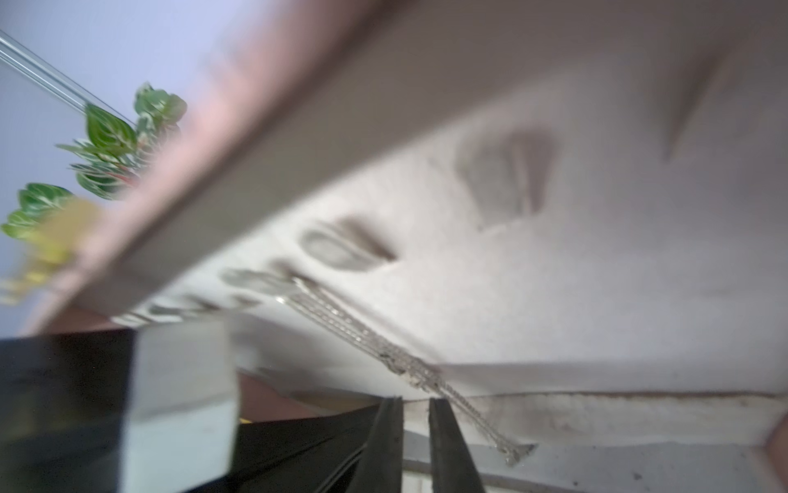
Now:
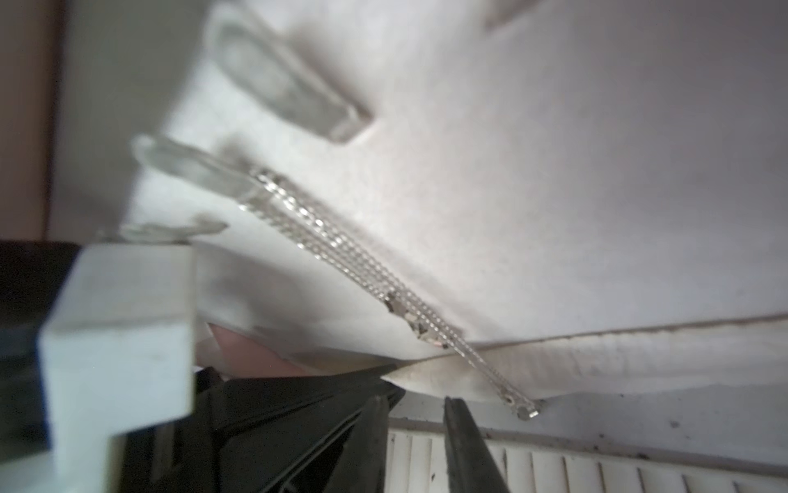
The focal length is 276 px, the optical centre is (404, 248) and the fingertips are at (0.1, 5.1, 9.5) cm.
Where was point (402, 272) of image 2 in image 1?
[406, 342]
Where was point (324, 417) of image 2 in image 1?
[329, 457]
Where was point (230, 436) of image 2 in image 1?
[243, 481]
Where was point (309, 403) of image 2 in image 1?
[313, 445]
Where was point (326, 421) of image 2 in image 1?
[331, 461]
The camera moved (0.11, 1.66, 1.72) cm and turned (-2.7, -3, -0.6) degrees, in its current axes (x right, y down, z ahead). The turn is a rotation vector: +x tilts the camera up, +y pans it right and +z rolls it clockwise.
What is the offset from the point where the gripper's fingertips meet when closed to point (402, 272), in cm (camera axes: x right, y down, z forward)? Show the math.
In image 1: (406, 342)
Lens distortion: small, but non-square pixels can throw off triangulation
Estimated depth ≈ 8.3 cm
Right of the camera = (x - centre x) * depth / focal length = (402 - 404) * 8.3 / 276 = -0.1 cm
Down from the camera = (y - centre y) * depth / focal length = (272 - 248) * 8.3 / 276 = 0.7 cm
From the fingertips = (right, down, depth) - fingertips = (-0.1, 0.7, 8.3) - (0.1, 5.1, 9.5) = (-0.2, -4.4, -1.2) cm
Between the fingers? no
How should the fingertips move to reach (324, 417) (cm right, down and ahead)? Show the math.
In image 1: (329, 457)
Lens distortion: small, but non-square pixels can throw off triangulation
Estimated depth ≈ 13.0 cm
Right of the camera ≈ -3.8 cm
Down from the camera ≈ 7.4 cm
From the fingertips = (right, down, depth) - fingertips = (-3.8, 7.4, 13.0) - (0.1, 5.1, 9.5) = (-3.9, 2.3, 3.5) cm
Between the fingers? no
